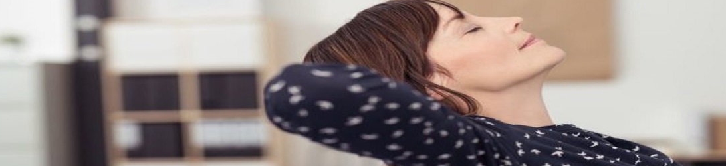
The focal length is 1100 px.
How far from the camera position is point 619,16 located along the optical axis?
17.0 ft

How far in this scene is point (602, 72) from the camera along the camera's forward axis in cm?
519

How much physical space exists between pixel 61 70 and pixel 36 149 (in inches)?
17.1

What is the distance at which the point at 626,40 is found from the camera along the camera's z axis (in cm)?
520

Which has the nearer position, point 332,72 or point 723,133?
point 332,72

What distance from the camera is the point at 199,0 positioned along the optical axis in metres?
5.05

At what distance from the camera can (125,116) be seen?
17.0 feet

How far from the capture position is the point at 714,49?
515 centimetres

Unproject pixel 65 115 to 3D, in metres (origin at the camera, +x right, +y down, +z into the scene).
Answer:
(-1.47, 0.16, 5.39)

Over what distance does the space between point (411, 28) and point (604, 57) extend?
4.20m

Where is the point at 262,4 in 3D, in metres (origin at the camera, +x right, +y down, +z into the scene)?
(-0.48, -0.38, 5.29)

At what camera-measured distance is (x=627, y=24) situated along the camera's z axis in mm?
5188

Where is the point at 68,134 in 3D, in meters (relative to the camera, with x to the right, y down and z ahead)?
(-1.46, 0.26, 5.43)

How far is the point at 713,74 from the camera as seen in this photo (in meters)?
5.17

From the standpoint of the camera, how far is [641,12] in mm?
5170

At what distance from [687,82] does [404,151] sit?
462 centimetres

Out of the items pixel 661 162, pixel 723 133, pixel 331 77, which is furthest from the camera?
pixel 723 133

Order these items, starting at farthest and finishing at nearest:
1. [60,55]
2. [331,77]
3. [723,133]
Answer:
[60,55]
[723,133]
[331,77]

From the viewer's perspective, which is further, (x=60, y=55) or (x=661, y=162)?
(x=60, y=55)

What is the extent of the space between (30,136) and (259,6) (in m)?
1.24

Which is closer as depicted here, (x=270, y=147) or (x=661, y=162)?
(x=661, y=162)

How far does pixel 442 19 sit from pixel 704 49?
429 cm

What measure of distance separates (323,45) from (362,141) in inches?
12.4
